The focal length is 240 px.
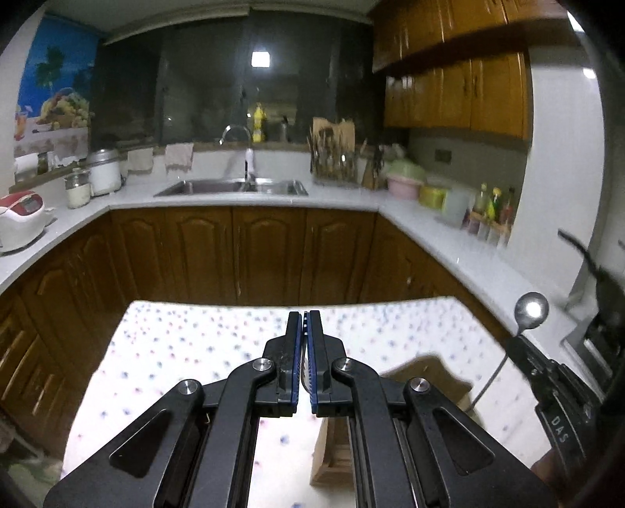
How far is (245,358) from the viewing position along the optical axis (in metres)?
0.356

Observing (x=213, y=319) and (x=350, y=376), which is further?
(x=213, y=319)

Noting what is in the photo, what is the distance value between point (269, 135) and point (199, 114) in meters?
0.576

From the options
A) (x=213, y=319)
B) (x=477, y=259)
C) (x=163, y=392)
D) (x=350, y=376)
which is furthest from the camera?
(x=477, y=259)

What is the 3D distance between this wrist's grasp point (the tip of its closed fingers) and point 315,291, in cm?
122.3

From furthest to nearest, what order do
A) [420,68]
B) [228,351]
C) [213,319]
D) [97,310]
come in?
[420,68] → [97,310] → [213,319] → [228,351]

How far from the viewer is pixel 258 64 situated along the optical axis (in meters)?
1.326

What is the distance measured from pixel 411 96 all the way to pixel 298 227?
108.0cm

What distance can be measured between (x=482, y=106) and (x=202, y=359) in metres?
1.219

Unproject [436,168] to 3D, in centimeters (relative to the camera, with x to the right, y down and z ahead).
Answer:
(91.4, -59.6, 135.9)

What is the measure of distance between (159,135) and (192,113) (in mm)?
312

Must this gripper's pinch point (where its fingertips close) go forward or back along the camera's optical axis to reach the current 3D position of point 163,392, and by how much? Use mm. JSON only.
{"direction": "forward", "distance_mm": 138}

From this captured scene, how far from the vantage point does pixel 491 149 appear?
87.3cm

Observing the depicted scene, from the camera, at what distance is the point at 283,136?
1.489 meters

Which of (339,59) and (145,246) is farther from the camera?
(339,59)

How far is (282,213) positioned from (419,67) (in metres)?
1.205

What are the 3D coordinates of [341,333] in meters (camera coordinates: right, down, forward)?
(0.075, 0.141, 0.423)

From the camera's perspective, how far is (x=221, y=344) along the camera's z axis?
37.4 centimetres

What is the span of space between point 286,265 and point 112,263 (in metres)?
0.990

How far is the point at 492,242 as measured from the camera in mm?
766

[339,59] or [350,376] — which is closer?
[350,376]

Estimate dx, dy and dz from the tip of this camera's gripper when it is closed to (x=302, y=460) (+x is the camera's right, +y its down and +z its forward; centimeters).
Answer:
(0.2, 20.9, 8.3)

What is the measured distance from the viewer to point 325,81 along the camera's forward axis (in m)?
1.433

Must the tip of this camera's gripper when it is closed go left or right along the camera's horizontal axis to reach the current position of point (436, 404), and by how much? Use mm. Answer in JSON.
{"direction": "right", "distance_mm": 42}

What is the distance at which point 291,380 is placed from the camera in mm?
76

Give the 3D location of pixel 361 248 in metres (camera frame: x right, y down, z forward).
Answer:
(0.317, -0.045, 1.246)

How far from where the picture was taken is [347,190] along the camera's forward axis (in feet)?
4.674
